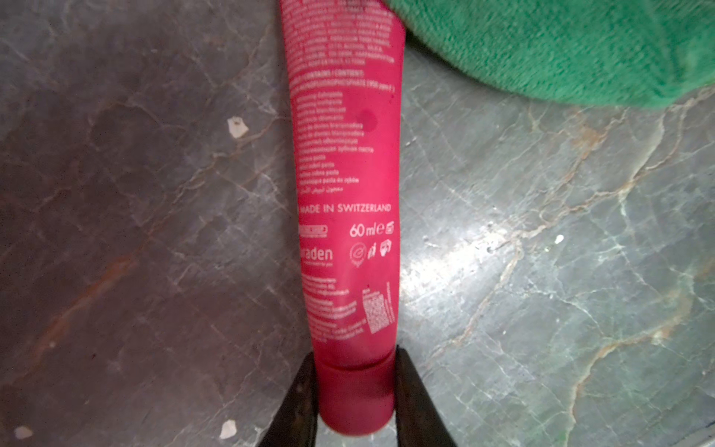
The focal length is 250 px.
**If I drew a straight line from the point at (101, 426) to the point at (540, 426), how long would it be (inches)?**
7.5 in

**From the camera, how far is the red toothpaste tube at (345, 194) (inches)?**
2.9 in

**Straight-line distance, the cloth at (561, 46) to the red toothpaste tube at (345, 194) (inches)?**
3.5 in

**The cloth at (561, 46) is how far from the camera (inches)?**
3.4 in

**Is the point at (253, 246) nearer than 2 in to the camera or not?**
no

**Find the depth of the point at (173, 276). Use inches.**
3.8 in

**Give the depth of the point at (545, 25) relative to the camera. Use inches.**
3.3 in

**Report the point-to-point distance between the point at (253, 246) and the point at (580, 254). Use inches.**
5.4 in

